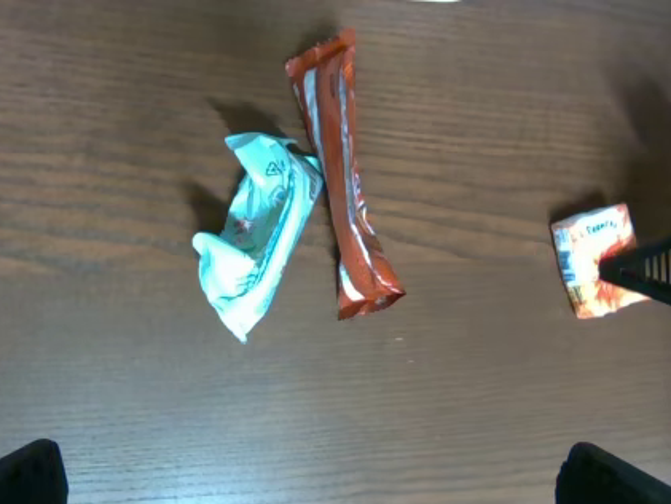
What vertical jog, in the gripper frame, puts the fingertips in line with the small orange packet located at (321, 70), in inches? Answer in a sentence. The gripper's vertical error to the small orange packet located at (321, 70), expressed in its own frame, is 2 in up.
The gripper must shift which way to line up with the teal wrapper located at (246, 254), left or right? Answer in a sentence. The lateral correction needed for the teal wrapper located at (246, 254) is to the left.
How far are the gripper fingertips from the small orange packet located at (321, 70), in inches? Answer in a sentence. The small orange packet located at (321, 70) sits 11 in from the gripper's fingertips.
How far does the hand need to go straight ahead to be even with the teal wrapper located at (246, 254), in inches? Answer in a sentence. Counting only the direction the gripper points, the teal wrapper located at (246, 254) is ahead of the jaw tips by 8 in.
